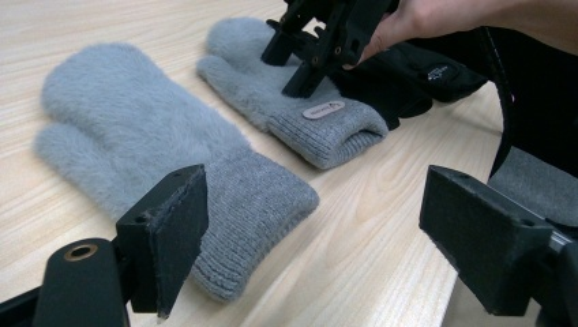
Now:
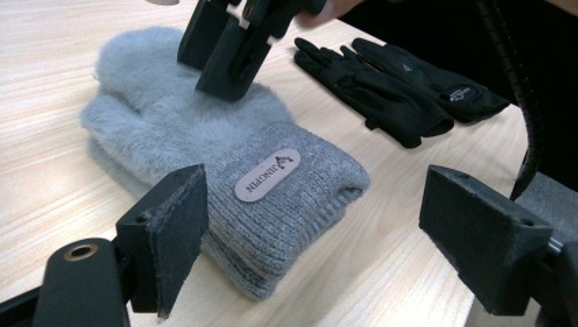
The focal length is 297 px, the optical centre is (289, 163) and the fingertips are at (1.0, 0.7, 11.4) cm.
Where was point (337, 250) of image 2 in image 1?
[313, 241]
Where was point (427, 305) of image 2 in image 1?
[407, 293]
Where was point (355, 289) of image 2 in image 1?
[332, 282]
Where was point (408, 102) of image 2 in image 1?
[385, 83]
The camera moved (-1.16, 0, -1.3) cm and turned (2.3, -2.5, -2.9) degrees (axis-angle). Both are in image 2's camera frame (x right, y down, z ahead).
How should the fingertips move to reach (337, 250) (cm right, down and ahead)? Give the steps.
In image 1: (313, 241)
Lens distortion: small
Without the rotation = (313, 241) rotated by (-2.3, 2.5, 2.9) degrees = (322, 256)
Shift in x = 322 - 337 = -15 px
Pixels from centre = 322 - 289 = 33 px
Depth = (focal length * move right - pixels from centre * move ahead) / shift = (297 * (-1.16) - 33 * (-1.3)) / (-15) = (-344.52 - (-42.9)) / (-15) = -301.62 / (-15) = 20.1 cm
Right of the camera = (x - centre x) * depth / focal length = (337 - 289) * 20.1 / 297 = 3.2 cm
Down from the camera = (y - centre y) * depth / focal length = (250 - 163) * 20.1 / 297 = 5.9 cm
Offset = (right, down, depth) - fingertips = (3.2, 5.9, 20.1) - (1.0, 0.7, 11.4) = (2.2, 5.2, 8.7) cm
Between the fingers? no
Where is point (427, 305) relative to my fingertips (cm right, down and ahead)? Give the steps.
In image 1: (407, 293)
Lens distortion: small
Without the rotation = (407, 293) rotated by (-2.3, 2.5, 2.9) degrees = (417, 316)
Shift in y = 316 - 305 = 11 px
Pixels from centre = 316 - 163 = 153 px
Depth = (focal length * move down - pixels from centre * move ahead) / shift = (297 * 0 - 153 * (-1.3)) / 11 = (0 - (-198.9)) / 11 = 198.9 / 11 = 18.1 cm
Right of the camera: about 8.5 cm
Down from the camera: about 8.8 cm
Offset = (right, down, depth) - fingertips = (8.5, 8.8, 18.1) - (1.0, 0.7, 11.4) = (7.5, 8.1, 6.7) cm
Between the fingers? no
